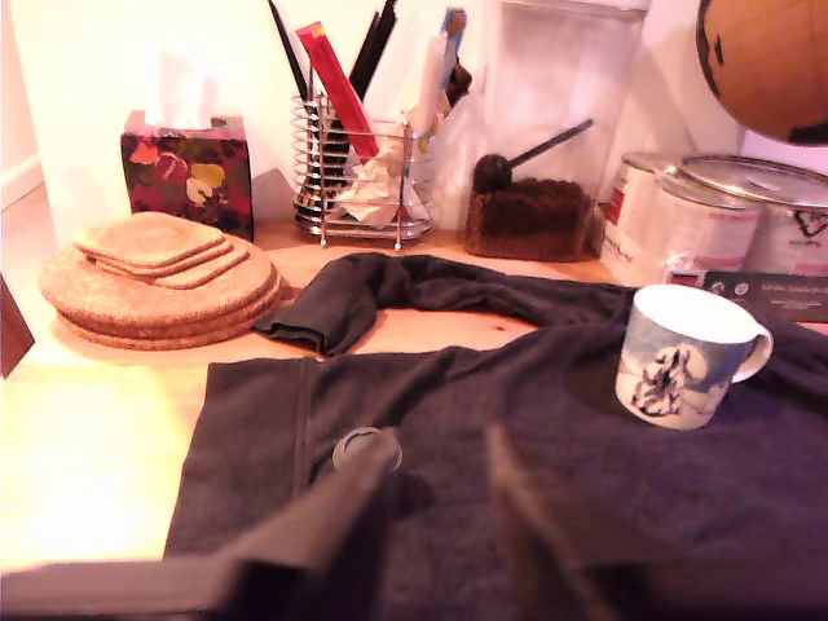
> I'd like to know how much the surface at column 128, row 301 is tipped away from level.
5 deg.
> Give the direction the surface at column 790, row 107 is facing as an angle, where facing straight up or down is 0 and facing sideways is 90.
52 deg.
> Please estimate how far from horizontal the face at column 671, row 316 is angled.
3 deg.
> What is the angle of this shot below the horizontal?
28 deg.
